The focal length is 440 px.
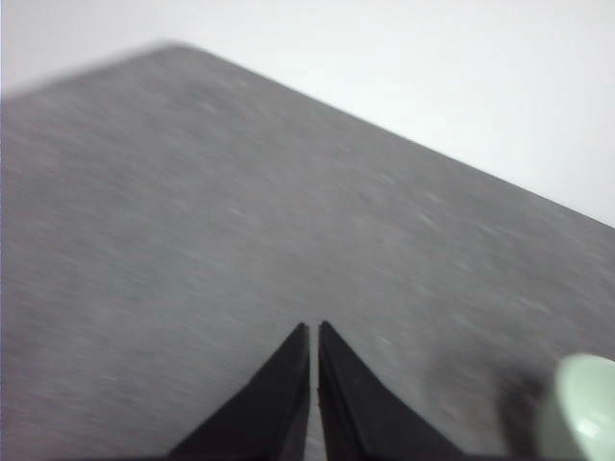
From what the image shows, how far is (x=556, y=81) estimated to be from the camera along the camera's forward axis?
65.5 centimetres

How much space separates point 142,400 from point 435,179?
502mm

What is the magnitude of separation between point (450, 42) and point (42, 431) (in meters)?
0.657

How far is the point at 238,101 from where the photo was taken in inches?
22.50

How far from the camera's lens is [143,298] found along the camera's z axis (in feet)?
0.856

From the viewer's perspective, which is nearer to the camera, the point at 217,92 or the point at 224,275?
the point at 224,275

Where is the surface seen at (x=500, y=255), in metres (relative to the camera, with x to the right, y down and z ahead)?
(0.210, 0.028, 0.495)

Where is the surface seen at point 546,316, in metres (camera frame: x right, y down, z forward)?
(0.225, 0.083, 0.427)

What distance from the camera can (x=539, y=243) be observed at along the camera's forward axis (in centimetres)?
56.9

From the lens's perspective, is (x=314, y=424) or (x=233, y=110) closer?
(x=314, y=424)

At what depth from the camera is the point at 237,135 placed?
0.484 metres

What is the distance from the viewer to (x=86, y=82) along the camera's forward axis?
0.447 m

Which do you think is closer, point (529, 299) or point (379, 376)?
point (379, 376)

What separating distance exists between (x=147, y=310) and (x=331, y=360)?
187 millimetres

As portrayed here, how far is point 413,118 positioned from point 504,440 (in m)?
0.522

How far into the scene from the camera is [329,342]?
107 mm

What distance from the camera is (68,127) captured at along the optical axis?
371 millimetres
